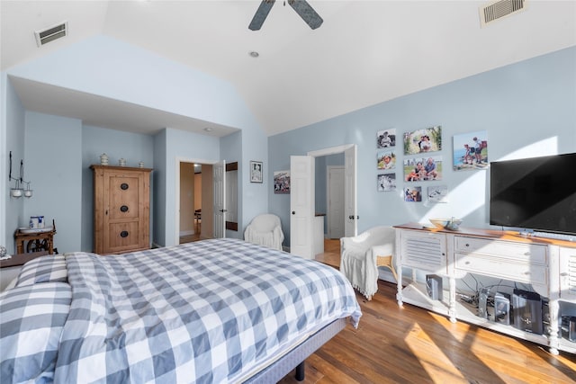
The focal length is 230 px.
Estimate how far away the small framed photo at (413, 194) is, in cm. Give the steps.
Edge pixels: (403, 194), (421, 194)
True span ≈ 24.4 cm
Span in pixels = 421 - 403 = 18 px
Depth = focal length · true span / span in pixels = 230 · 24.4 / 18 = 311.8 cm
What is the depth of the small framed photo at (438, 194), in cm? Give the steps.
Edge pixels: (426, 194), (448, 194)
True span ≈ 26.8 cm
Span in pixels = 448 - 426 = 22 px
Depth = focal length · true span / span in pixels = 230 · 26.8 / 22 = 280.2 cm
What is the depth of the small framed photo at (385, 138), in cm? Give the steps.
Edge pixels: (386, 129), (386, 148)
True span ≈ 27.5 cm
Span in pixels = 148 - 129 = 19 px
Depth = focal length · true span / span in pixels = 230 · 27.5 / 19 = 332.9 cm
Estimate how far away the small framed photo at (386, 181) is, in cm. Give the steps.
Edge pixels: (377, 181), (395, 181)
True span ≈ 27.5 cm
Span in pixels = 395 - 377 = 18 px
Depth = focal length · true span / span in pixels = 230 · 27.5 / 18 = 351.4 cm
